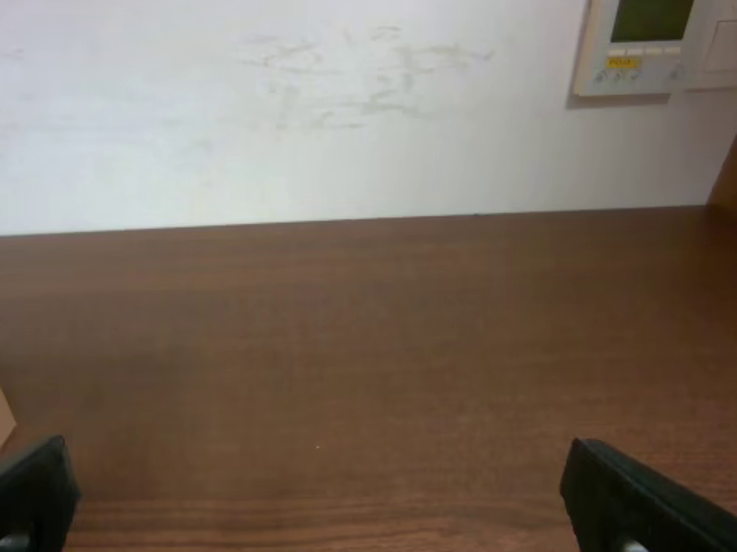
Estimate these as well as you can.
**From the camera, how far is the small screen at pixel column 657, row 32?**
57.0 centimetres.

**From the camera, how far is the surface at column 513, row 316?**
45.5 centimetres.

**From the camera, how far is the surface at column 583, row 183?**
66.1 centimetres.

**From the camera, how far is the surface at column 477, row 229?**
61.5 centimetres.

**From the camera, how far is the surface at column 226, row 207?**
60.5 centimetres.

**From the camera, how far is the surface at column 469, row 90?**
58.0 centimetres.

